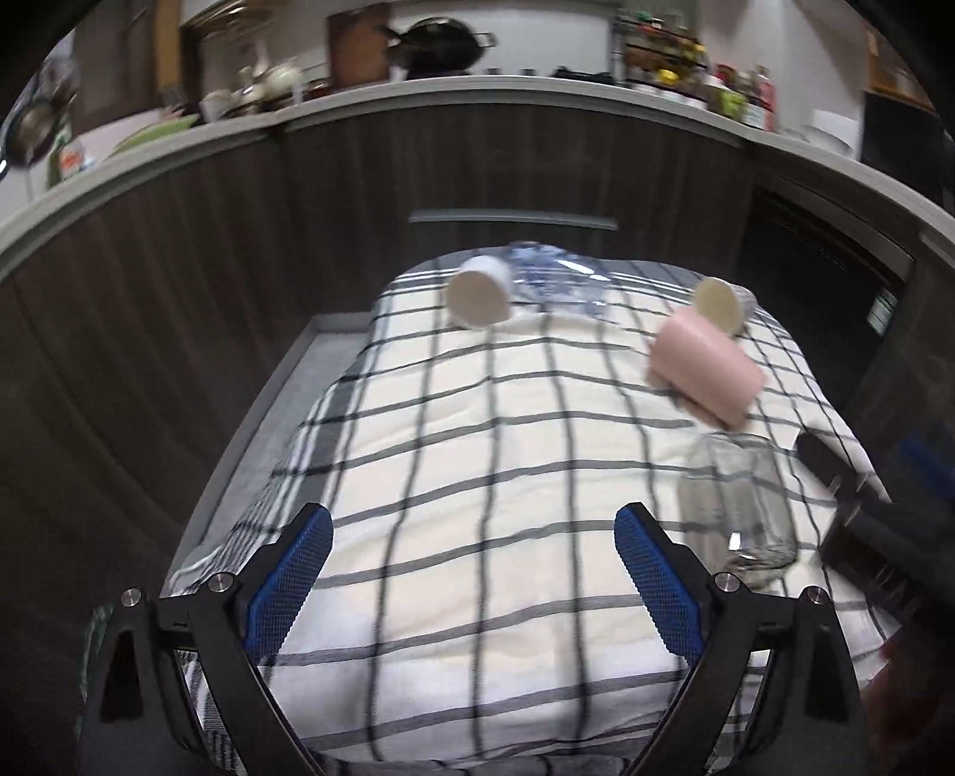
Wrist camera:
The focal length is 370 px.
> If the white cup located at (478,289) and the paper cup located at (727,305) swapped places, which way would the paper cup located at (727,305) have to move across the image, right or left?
left
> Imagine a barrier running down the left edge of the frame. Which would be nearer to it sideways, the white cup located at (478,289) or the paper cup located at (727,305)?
the white cup
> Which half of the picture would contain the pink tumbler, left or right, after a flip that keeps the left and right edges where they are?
right
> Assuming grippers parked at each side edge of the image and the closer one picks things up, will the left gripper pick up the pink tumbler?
no
